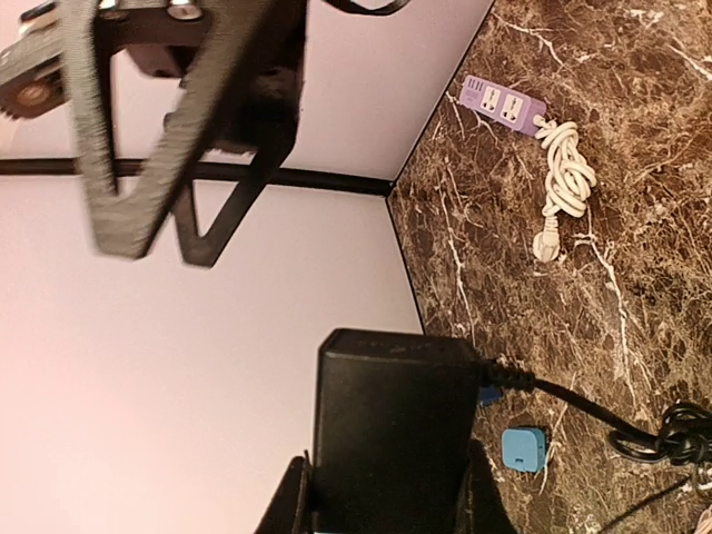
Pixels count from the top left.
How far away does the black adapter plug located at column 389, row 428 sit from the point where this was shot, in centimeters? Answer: 7.5 cm
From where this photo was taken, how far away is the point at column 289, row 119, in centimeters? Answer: 17.3 cm
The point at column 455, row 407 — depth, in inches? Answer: 2.9 in
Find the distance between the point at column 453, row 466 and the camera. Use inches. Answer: 2.9 in
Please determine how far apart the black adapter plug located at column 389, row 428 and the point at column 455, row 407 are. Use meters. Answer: 0.014 m
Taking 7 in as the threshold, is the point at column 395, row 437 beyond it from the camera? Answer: Nope
